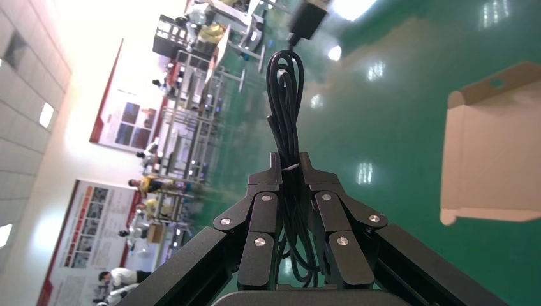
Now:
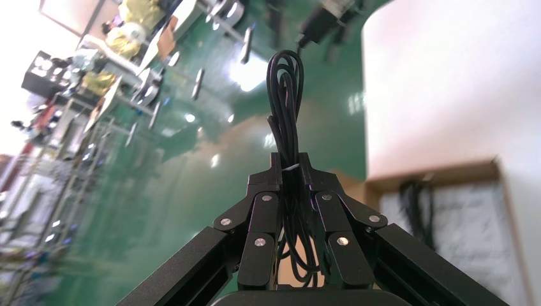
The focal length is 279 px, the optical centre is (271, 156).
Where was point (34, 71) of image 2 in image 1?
[160, 34]
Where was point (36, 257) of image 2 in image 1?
[183, 187]
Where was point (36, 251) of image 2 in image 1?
[183, 182]
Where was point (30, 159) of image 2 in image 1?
[169, 109]
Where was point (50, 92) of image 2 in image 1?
[173, 52]
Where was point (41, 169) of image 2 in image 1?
[178, 117]
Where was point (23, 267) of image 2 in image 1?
[178, 193]
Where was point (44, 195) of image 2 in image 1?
[182, 139]
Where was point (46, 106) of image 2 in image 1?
[172, 64]
